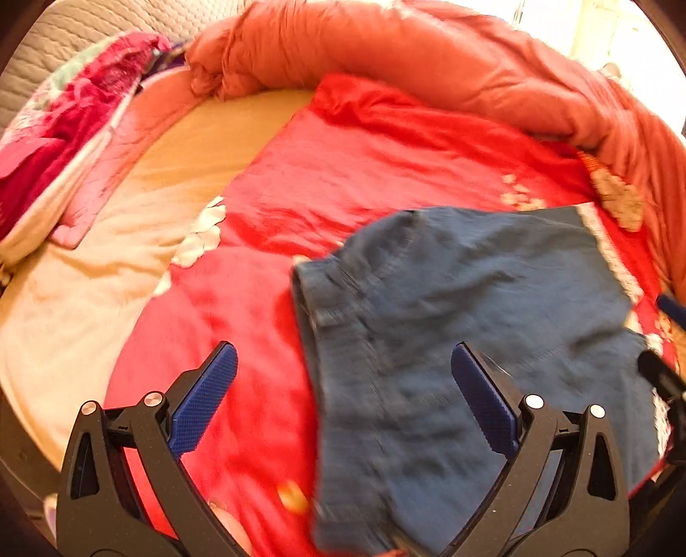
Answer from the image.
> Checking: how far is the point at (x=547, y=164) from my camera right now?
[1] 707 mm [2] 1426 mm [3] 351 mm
[3]
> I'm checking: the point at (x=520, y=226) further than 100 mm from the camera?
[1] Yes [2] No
[1]
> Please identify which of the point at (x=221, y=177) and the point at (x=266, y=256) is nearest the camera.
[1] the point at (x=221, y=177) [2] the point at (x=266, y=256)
[2]
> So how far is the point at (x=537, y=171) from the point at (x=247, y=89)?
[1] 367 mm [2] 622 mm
[2]
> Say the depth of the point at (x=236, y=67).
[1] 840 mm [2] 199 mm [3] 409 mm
[3]
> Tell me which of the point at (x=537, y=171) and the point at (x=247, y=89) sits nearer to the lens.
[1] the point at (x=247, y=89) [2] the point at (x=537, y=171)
[2]
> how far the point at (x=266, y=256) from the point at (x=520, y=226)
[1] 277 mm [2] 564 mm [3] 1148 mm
[1]
